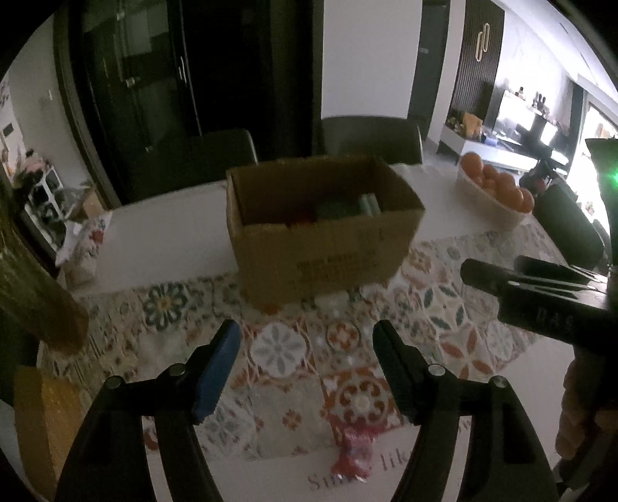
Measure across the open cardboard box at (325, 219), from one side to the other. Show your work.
Actual size ≈ 20.7 cm
Edge pixels: (312, 157), (341, 290)
Apparent size = √((341 − 312)² + (290 − 157)²) = 136 px
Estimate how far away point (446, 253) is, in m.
0.418
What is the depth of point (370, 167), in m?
0.358
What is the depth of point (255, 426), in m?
0.245
